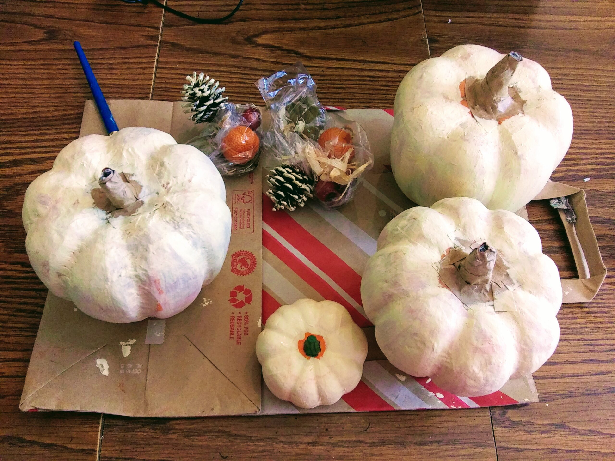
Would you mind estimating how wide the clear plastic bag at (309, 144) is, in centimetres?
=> 9.2 cm
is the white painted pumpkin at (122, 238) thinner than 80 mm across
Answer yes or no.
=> no
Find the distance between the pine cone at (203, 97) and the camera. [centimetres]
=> 47.7 cm
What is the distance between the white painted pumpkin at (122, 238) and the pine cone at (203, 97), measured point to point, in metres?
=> 0.164 m
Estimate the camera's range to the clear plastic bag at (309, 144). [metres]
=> 0.482 m
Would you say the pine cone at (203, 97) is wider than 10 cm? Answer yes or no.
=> no
